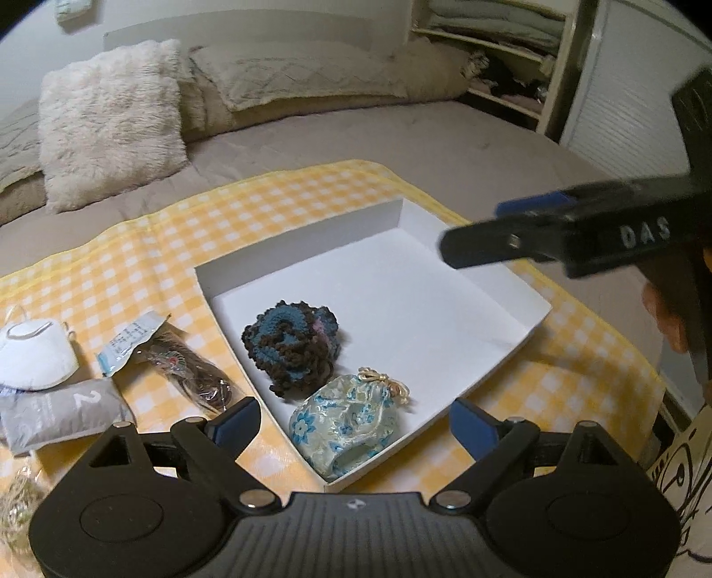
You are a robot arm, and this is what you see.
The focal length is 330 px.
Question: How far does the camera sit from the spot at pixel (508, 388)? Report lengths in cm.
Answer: 31.9 cm, roughly.

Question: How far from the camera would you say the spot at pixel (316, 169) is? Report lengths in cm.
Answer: Somewhere near 61.4 cm.

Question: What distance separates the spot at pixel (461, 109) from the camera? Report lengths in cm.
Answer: Depth: 114.2 cm.

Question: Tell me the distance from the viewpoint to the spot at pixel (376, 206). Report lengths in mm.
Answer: Roughly 447 mm from the viewpoint.

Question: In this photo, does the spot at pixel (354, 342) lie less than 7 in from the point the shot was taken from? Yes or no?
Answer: no

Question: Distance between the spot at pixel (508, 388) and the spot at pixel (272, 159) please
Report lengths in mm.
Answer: Best guess: 630 mm.

